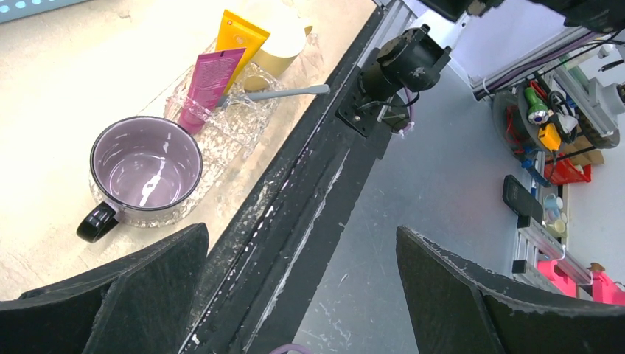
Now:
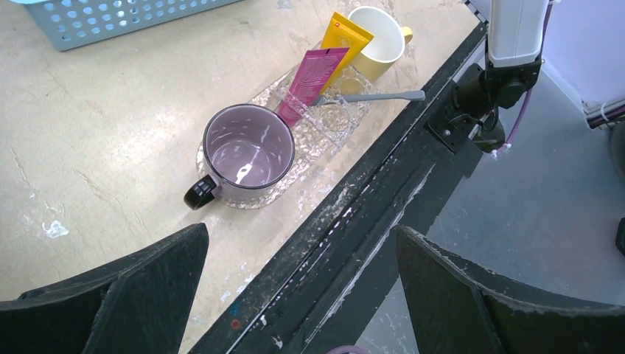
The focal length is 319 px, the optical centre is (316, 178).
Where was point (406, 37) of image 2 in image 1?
[306, 29]
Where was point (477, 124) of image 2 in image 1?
[384, 105]
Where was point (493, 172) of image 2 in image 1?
[402, 151]
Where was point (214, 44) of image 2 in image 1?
[92, 44]
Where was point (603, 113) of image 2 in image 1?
[485, 87]
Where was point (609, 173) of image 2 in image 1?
[493, 138]
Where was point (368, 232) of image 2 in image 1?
[293, 228]
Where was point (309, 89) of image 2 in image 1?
[210, 93]
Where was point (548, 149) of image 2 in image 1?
[446, 123]
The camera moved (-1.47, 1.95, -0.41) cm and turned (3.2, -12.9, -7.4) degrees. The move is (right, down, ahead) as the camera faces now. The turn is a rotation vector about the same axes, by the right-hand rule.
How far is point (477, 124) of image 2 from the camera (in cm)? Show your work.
Same point in image 1: (384, 105)
Lens distortion: small
Corrected for the turn = (384, 105) rotated by (-3.2, 12.9, 7.4) degrees = (472, 133)
Disparity in y = 133 - 124 = 9 px, too small to triangulate
Depth ≈ 54.6 cm
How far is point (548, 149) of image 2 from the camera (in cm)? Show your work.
Same point in image 1: (446, 123)
Lens distortion: small
Corrected for the turn = (446, 123) rotated by (-3.2, 12.9, 7.4) degrees = (544, 159)
Disparity in y = 159 - 149 = 10 px
Pixels from centre = 159 - 178 = -19 px
Depth = (focal length × move down - pixels from centre × move ahead) / disparity = (319 × 1.95 - (-19) × (-0.41)) / 10 = (622.05 - 7.79) / 10 = 614.26 / 10 = 61.4 cm
